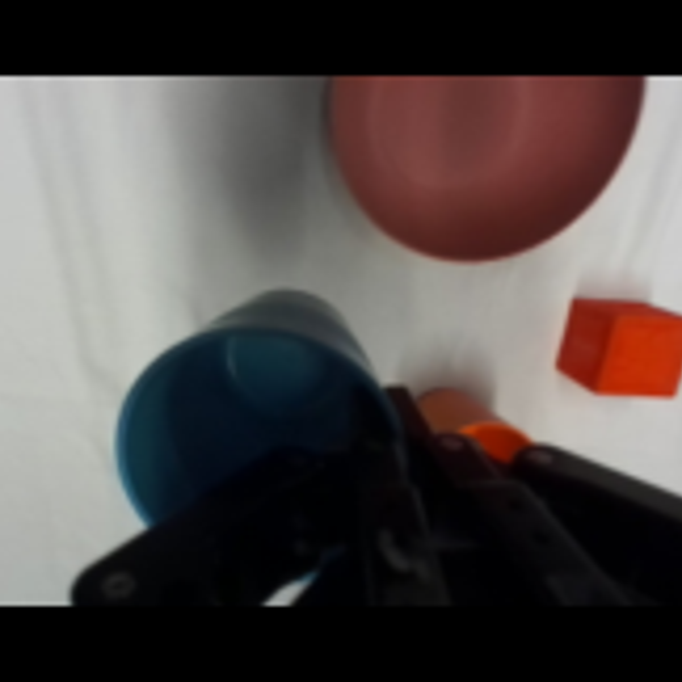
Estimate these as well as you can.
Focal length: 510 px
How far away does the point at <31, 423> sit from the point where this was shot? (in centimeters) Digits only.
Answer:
37.3
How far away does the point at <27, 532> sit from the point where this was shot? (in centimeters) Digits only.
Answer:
39.8
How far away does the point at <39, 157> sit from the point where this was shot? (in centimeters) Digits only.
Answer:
32.3
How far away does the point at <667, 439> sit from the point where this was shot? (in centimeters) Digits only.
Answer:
44.5
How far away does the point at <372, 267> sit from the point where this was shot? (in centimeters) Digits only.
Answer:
37.2
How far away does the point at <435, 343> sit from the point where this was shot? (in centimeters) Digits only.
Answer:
39.5
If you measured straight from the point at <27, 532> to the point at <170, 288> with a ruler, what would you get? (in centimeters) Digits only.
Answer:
24.3
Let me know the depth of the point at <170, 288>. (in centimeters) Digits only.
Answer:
35.8
